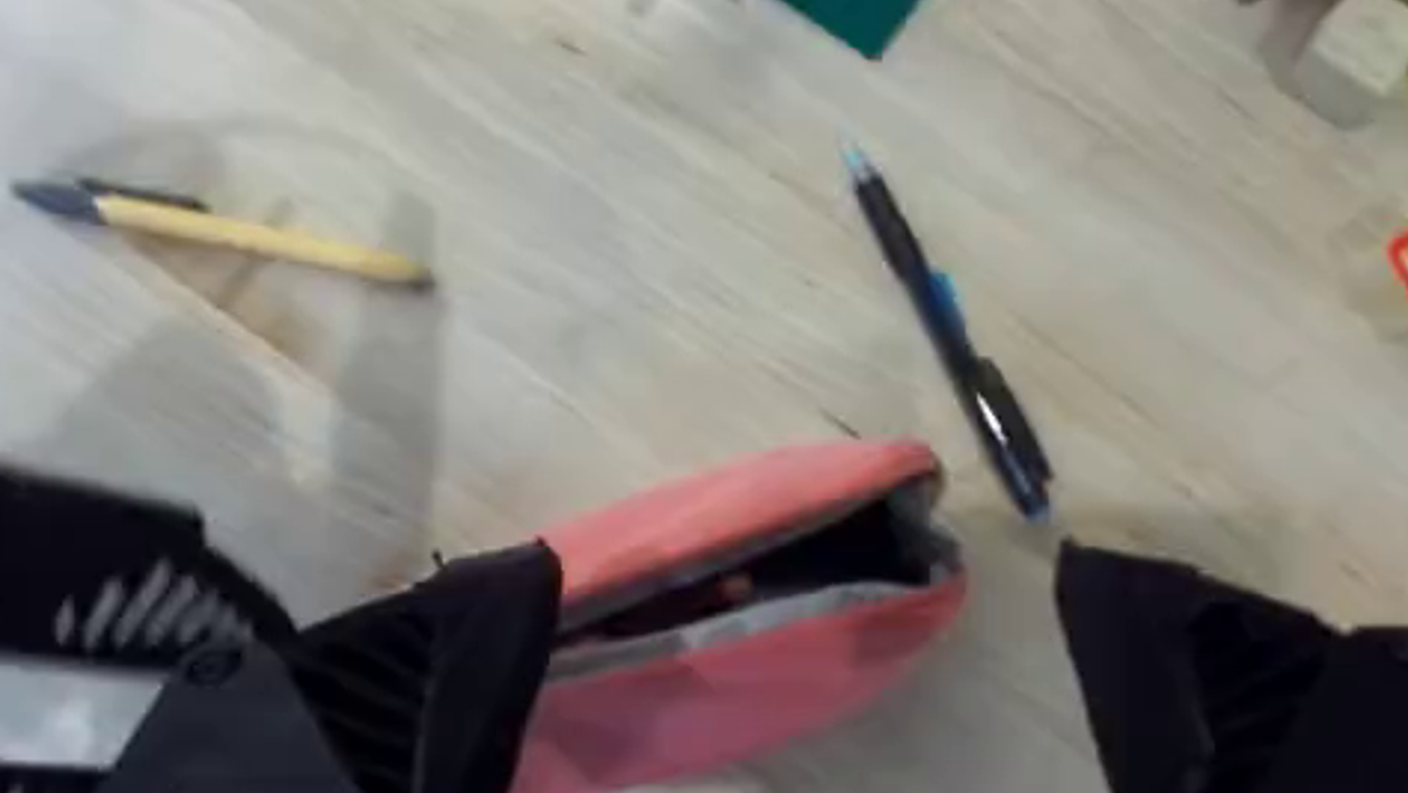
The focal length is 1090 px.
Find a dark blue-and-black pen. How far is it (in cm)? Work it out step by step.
Pixel: (943, 328)
Edges: (863, 156), (1048, 515)
Apparent size = √((1048 − 863)² + (515 − 156)²) = 404 px
Actual size ≈ 13.7 cm
Distance from the camera = focal length × actual size ÷ apparent size = 1090 × 13.7 ÷ 404 = 37.0 cm
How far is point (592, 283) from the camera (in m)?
0.377
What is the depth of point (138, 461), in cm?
37.6
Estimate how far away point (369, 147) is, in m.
0.382
